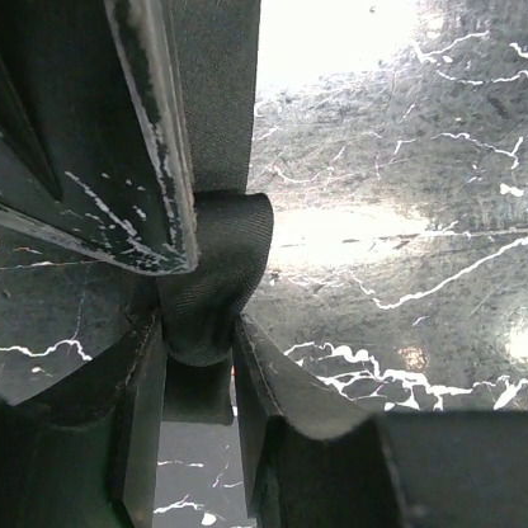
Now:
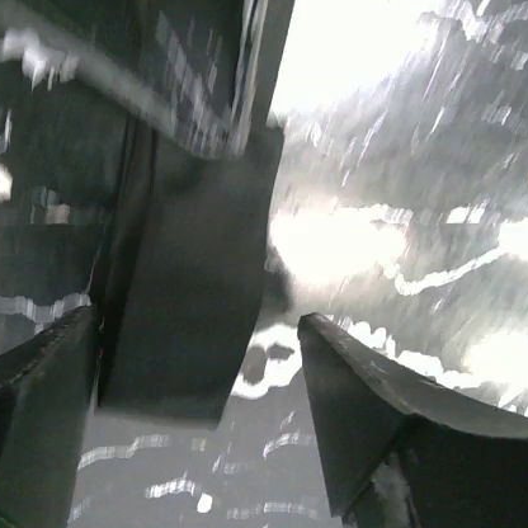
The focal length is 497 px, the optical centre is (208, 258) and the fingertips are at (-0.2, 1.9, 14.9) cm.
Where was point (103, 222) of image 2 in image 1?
[85, 265]
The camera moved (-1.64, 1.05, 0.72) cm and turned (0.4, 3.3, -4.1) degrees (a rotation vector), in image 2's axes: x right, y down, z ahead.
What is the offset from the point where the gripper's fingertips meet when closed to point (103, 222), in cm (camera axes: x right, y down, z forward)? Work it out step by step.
Match in image 1: (85, 265)
Lens distortion: small
Without the rotation = (85, 265) rotated by (-0.4, -3.3, 4.1) degrees = (54, 259)
Shift in x = 54 − 103 = -49 px
Pixels from centre = 54 − 208 = -154 px
Depth = (focal length × move right − pixels from centre × move ahead) / shift = (497 × (-1.64) − (-154) × 0.72) / (-49) = (-815.08 − (-110.88)) / (-49) = -704.2 / (-49) = 14.4 cm
Right of the camera = (x − centre x) × depth / focal length = (103 − 208) × 14.4 / 497 = -3.0 cm
Down from the camera = (y − centre y) × depth / focal length = (222 − 258) × 14.4 / 497 = -1.0 cm
Offset = (right, down, depth) − fingertips = (-3.0, -1.0, 14.4) − (-0.2, 1.9, 14.9) = (-2.8, -2.9, -0.5) cm
Between the fingers? no
